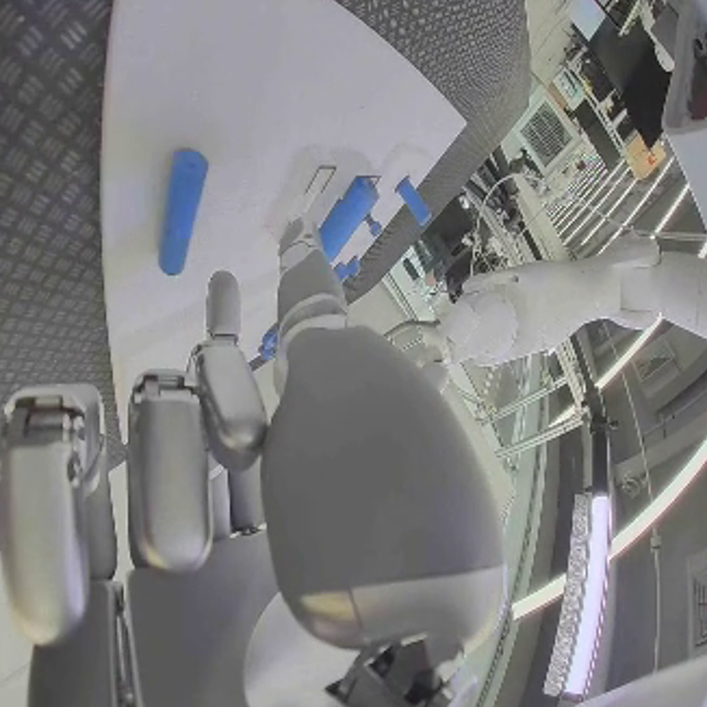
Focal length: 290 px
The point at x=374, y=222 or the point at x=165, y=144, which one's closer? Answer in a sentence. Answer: It's the point at x=165, y=144.
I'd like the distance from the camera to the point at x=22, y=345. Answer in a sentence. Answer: It's about 8.2 cm away.
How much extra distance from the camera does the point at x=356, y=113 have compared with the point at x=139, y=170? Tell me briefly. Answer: 7.9 cm, approximately.
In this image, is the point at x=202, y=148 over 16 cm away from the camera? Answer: nope
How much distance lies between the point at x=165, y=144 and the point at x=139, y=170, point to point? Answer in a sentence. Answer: I'd say 1.3 cm.
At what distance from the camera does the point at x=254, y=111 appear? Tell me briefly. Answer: Looks like 10.7 cm.
